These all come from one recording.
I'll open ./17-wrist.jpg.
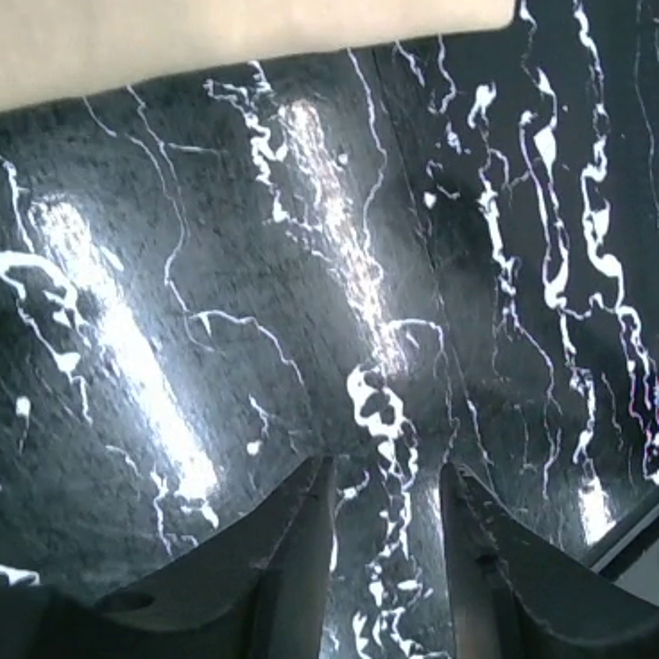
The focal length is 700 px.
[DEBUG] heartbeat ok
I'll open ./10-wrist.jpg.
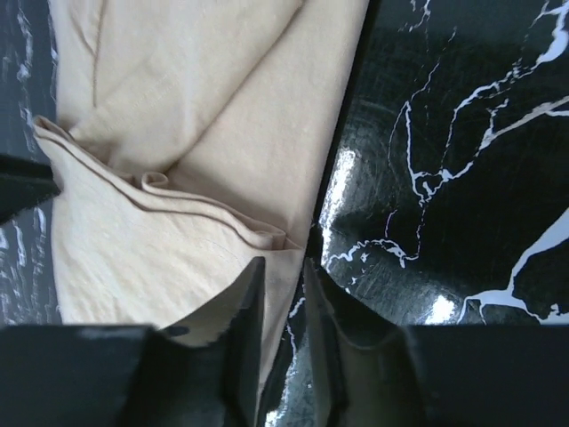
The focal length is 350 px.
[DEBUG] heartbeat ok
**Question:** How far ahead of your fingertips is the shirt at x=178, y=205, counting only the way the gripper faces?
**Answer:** 0.04 m

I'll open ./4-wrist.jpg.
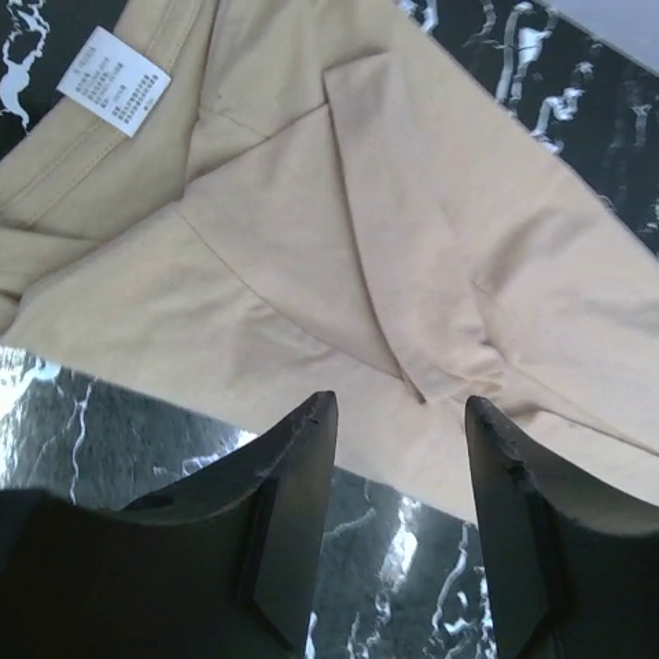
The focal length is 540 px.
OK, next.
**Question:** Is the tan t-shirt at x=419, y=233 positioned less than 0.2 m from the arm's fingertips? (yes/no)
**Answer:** yes

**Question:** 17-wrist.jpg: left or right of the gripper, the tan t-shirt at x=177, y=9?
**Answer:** left

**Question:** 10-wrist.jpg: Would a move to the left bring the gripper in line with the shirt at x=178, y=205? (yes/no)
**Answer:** yes

